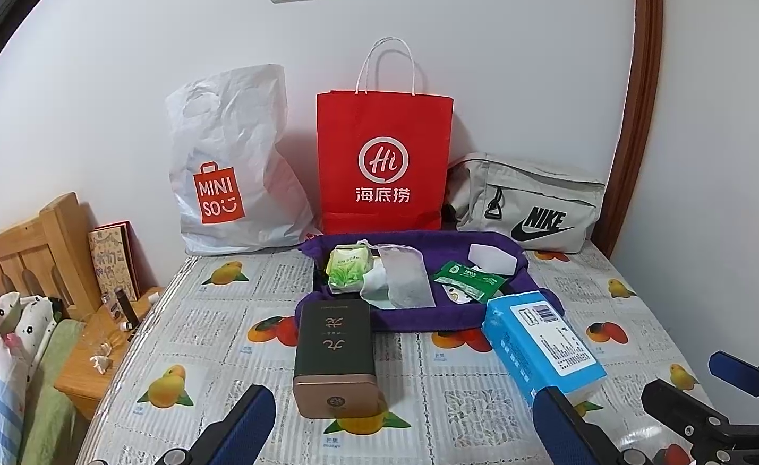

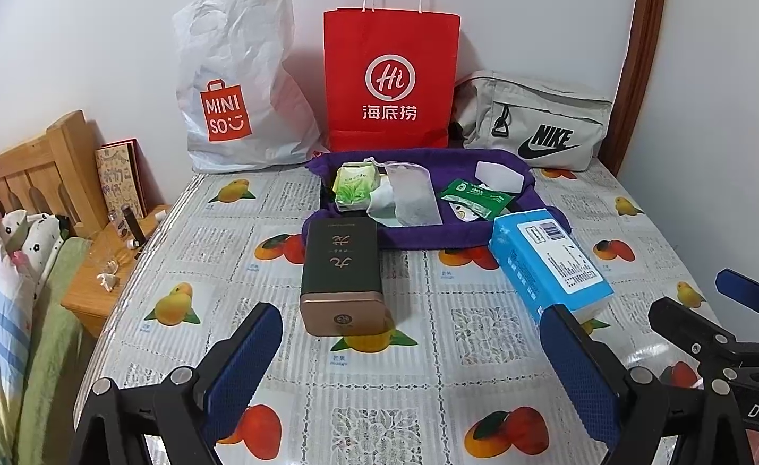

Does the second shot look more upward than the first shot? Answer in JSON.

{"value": "no"}

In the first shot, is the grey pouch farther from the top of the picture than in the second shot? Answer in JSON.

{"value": "yes"}

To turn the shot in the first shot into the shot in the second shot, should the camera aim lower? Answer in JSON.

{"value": "yes"}

